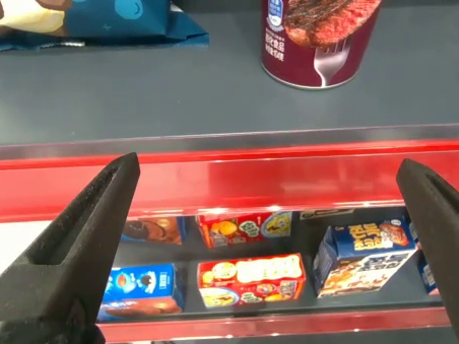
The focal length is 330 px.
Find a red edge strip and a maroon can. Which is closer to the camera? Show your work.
Red edge strip: pixel (385, 320), depth ~ 50.1 cm
Maroon can: pixel (317, 29), depth ~ 18.0 cm
Depths: 18.0 < 50.1
Closer to the camera: maroon can
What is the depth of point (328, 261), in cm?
43.1
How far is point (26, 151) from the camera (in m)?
0.191
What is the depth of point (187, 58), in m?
0.232
